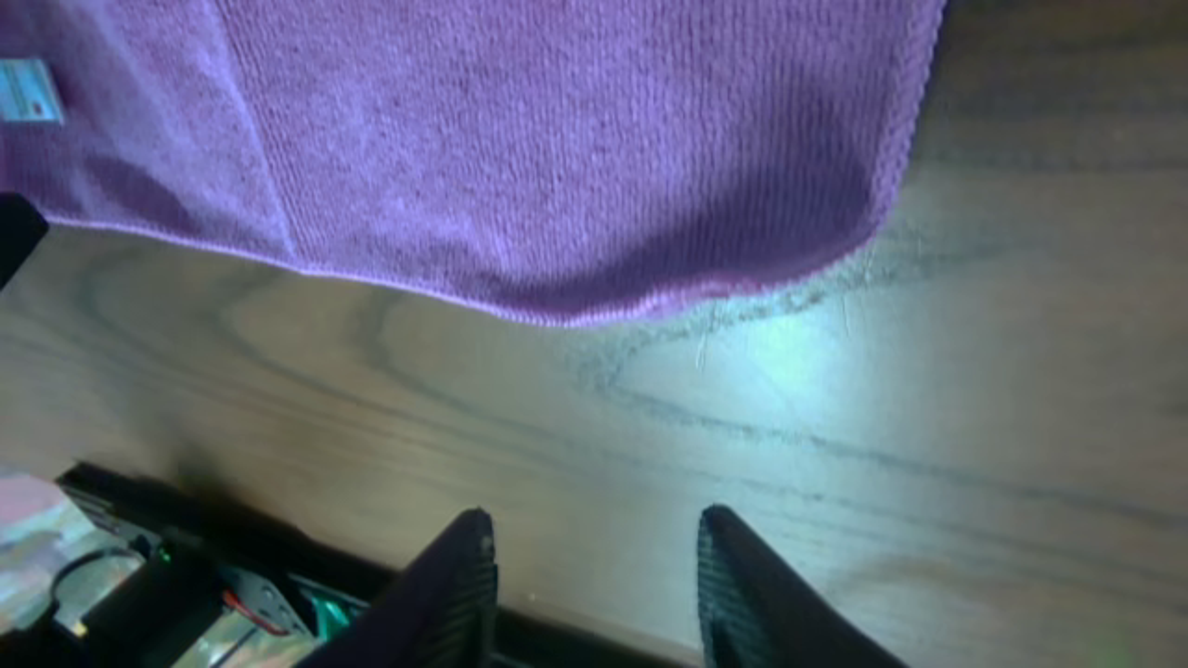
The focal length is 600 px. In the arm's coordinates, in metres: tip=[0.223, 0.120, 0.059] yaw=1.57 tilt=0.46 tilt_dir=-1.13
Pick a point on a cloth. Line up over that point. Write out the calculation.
Cloth: pixel (550, 160)
Spot straight below the gripper: (712, 311)
Error right in the image ≈ -0.043 m
Error up in the image ≈ 0.032 m
Image right, in the arm's axes = (cos(yaw), sin(yaw)) = (cos(1.57), sin(1.57)) = (0.001, 1.000)
Image up, in the arm's axes = (-sin(yaw), cos(yaw)) = (-1.000, 0.001)
Move = error right × image right + error up × image up = -0.043 × (0.001, 1.000) + 0.032 × (-1.000, 0.001) = (-0.032, -0.043) m
Target = tip + move = (0.223, 0.120) + (-0.032, -0.043) = (0.191, 0.077) m
Distance to move = √((-0.032)² + (-0.043)²) = 0.054 m
Lined up to begin with (within 0.02 m)? 0.054 ≥ 0.02, so no
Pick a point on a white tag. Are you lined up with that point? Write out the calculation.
White tag: pixel (30, 104)
Spot straight below the gripper: (712, 311)
Error right in the image ≈ -0.244 m
Error up in the image ≈ 0.027 m
Image right, in the arm's axes = (cos(yaw), sin(yaw)) = (cos(1.57), sin(1.57)) = (0.001, 1.000)
Image up, in the arm's axes = (-sin(yaw), cos(yaw)) = (-1.000, 0.001)
Move = error right × image right + error up × image up = -0.244 × (0.001, 1.000) + 0.027 × (-1.000, 0.001) = (-0.027, -0.244) m
Target = tip + move = (0.223, 0.120) + (-0.027, -0.244) = (0.196, -0.124) m
Distance to move = √((-0.027)² + (-0.244)²) = 0.245 m
Lined up (within 0.02 m)? 0.245 ≥ 0.02, so no
